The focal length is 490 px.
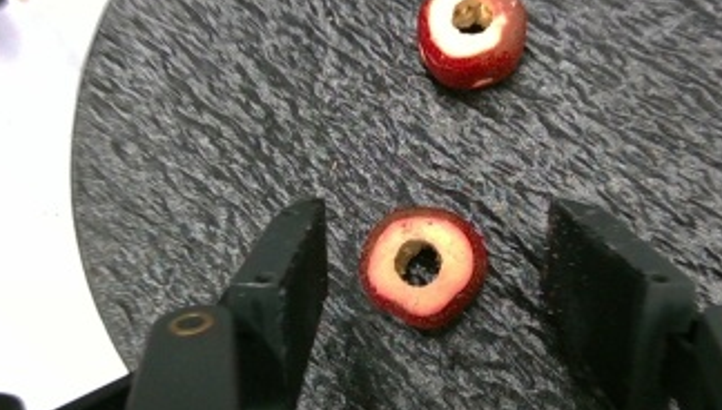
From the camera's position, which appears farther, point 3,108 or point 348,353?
point 3,108

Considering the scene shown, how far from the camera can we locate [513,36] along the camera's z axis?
118 millimetres

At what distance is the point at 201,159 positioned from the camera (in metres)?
0.15

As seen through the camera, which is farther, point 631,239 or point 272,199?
point 272,199

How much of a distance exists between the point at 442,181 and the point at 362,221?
0.083ft

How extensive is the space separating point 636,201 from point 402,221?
60 millimetres

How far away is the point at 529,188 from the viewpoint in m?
0.13

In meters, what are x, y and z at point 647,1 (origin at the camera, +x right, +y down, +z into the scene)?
(0.076, -0.054, 0.122)

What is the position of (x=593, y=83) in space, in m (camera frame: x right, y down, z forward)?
(0.063, -0.033, 0.125)

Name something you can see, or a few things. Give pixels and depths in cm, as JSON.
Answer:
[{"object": "plate", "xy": [201, 101], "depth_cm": 15.1}, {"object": "cored red fruit", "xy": [424, 268], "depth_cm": 11.7}]

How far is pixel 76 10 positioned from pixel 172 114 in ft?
0.25

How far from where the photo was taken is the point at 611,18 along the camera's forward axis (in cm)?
12.5

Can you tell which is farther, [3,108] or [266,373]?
[3,108]

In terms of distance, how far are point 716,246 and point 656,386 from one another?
5.7 cm

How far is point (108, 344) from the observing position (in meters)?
0.16

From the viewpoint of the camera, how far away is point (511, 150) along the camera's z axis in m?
0.13

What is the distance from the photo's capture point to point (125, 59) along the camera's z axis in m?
0.15

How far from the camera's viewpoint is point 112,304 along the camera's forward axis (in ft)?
0.46
